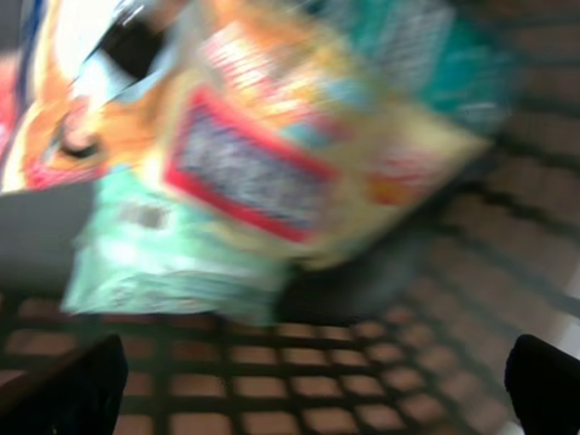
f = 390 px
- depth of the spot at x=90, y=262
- 0.216 m.
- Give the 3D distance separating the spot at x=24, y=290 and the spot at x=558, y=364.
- 0.236 m.
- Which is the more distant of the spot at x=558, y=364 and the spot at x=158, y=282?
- The spot at x=158, y=282.
